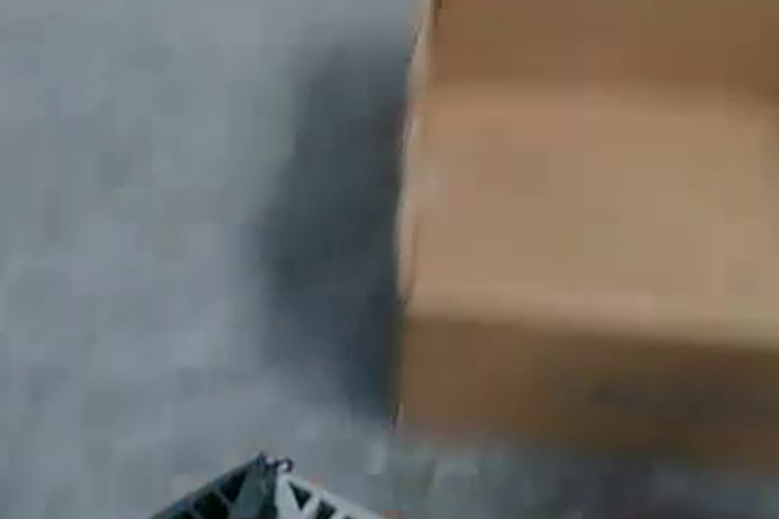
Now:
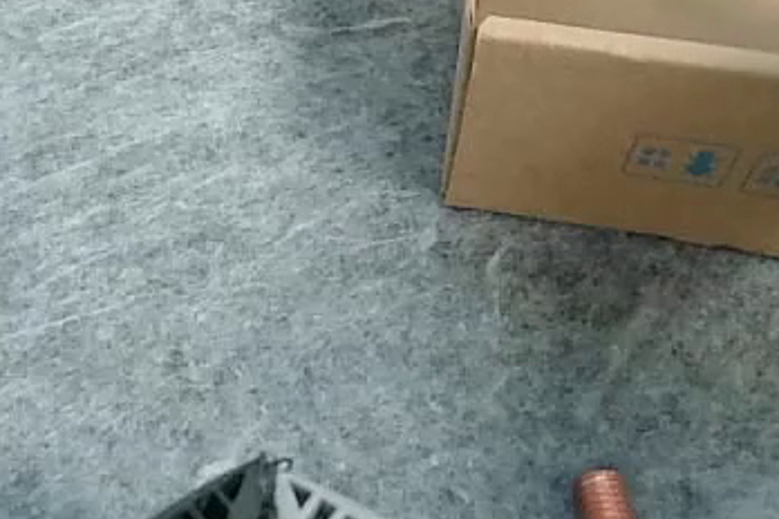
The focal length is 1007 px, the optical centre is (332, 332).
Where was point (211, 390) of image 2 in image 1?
out of view
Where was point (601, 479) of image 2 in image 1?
out of view
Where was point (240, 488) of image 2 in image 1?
on the gripper
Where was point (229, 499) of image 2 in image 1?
on the gripper
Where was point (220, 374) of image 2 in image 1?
out of view
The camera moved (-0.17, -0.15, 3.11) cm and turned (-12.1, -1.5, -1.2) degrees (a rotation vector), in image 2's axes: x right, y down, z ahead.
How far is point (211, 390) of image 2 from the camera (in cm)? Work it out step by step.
In image 1: out of view, so can't triangulate
Estimated depth ≈ 19.3 cm
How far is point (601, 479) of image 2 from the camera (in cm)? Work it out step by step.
In image 1: out of view, so can't triangulate
Estimated depth ≈ 17.7 cm
